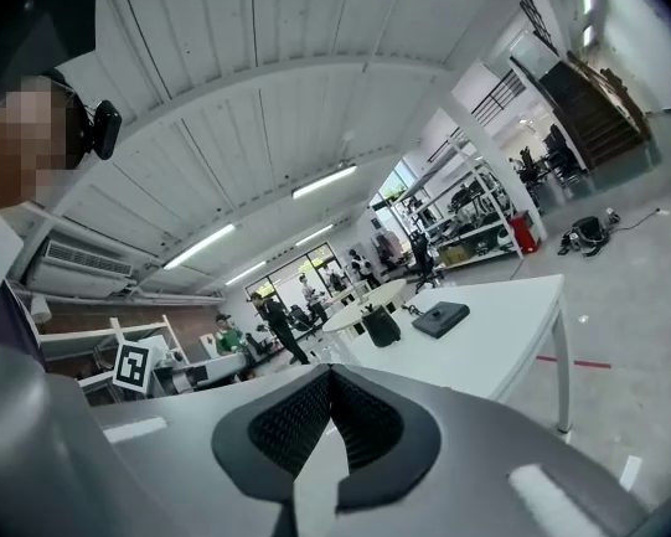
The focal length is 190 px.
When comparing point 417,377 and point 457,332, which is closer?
point 417,377

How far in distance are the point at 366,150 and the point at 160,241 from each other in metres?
3.713

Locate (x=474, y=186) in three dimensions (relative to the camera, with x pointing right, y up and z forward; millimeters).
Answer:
(1997, 1183, 2243)

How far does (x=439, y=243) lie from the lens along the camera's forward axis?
3292 millimetres

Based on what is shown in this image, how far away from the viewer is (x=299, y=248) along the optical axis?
515.3 cm

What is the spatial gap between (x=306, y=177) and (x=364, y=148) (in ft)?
3.916

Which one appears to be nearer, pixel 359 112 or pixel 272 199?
pixel 359 112

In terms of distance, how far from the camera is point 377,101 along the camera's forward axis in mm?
2065

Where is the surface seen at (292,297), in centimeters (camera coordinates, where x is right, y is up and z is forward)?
(-115.8, -76.4, 491.5)

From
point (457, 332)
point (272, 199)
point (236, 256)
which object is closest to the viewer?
point (457, 332)

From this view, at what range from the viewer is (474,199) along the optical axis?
2.239 meters

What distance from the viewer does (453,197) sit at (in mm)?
2625

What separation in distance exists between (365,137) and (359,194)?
2.170 m

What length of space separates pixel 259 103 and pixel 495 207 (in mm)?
2987

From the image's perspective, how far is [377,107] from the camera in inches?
86.28

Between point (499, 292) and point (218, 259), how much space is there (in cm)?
446.1

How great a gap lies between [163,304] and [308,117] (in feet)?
13.005

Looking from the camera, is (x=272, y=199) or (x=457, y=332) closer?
(x=457, y=332)

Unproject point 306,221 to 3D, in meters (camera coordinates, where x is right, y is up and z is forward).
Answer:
(-0.722, 1.198, 4.673)

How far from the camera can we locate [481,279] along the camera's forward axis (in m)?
2.337

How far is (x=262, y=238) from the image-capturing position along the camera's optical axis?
4183mm

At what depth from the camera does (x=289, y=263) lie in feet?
16.525

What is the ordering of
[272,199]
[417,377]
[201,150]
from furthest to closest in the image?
[272,199] > [201,150] > [417,377]
